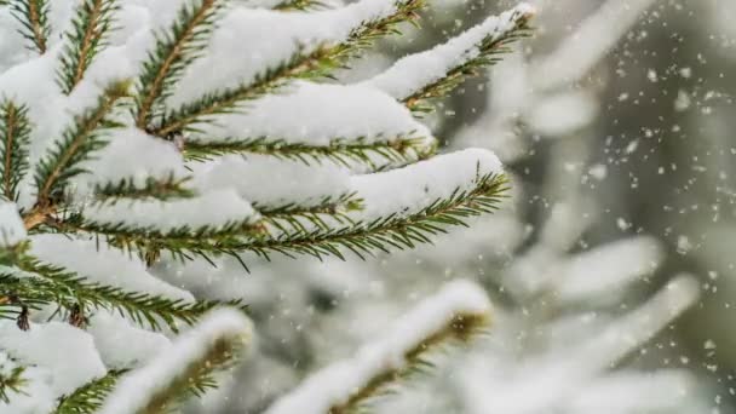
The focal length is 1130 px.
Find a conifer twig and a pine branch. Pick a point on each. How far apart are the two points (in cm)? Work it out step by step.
Conifer twig: at (78, 144), depth: about 40.4 cm
Pine branch: at (299, 233), depth: about 45.0 cm
Gap in the image plane: about 8.3 cm
Depth gap = 45.0 - 40.4 = 4.6 cm
Distance = sqrt(gap in the image plane^2 + depth gap^2) = sqrt(8.3^2 + 4.6^2) = 9.5 cm
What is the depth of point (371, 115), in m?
0.428
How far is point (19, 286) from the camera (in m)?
0.445
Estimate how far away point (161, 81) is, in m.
0.406
